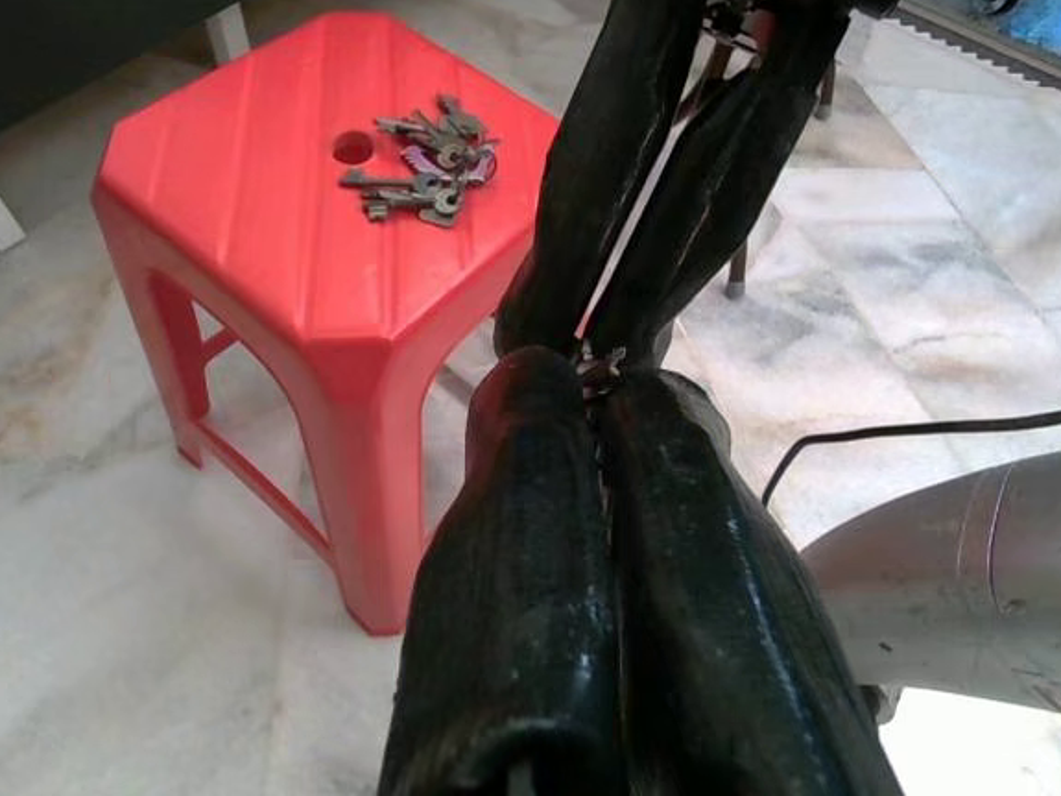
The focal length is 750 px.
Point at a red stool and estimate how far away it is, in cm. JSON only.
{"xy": [301, 244], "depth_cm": 45.8}
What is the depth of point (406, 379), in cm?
46.7
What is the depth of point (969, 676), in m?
0.306
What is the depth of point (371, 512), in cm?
57.0
